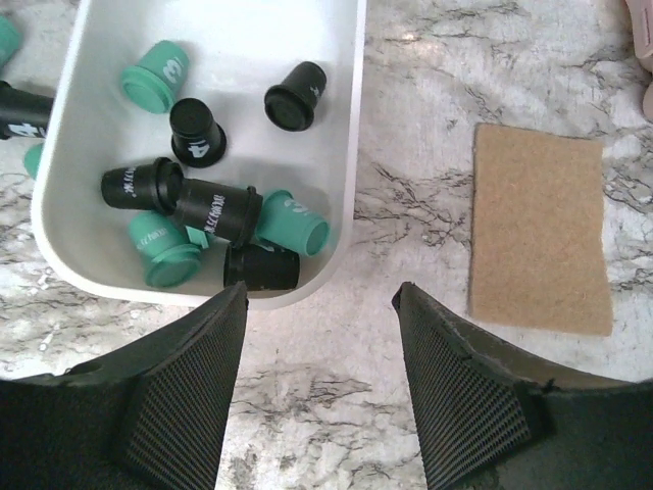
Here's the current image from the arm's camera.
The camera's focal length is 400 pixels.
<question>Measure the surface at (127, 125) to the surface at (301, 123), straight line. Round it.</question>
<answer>5 inches.</answer>
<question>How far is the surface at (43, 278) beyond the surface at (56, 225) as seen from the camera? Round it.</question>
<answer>2 inches.</answer>
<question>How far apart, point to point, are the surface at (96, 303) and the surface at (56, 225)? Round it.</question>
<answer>3 inches.</answer>
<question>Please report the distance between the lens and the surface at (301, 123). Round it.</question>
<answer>11 inches.</answer>
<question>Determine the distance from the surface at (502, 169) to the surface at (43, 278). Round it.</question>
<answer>13 inches.</answer>
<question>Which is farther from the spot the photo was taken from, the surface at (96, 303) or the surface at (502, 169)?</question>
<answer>The surface at (502, 169).</answer>
